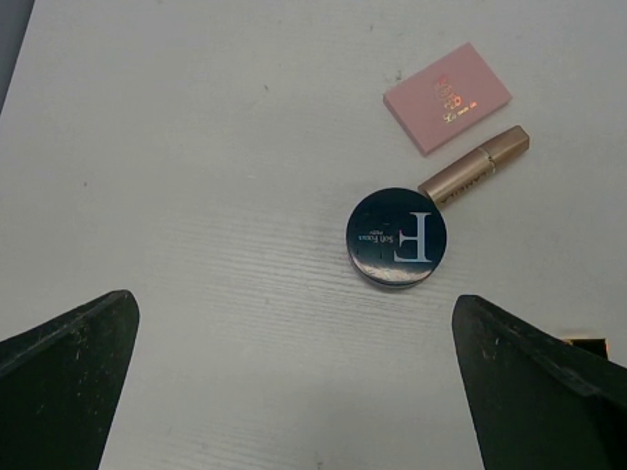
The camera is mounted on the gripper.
### For a person standing where the camera is and facing the same way, which hand, right or left, is nearer to the pink palette?
Right.

### To set a cup down as far from the rose tube as possible, which side of the image should it go on, left or right?
Left.

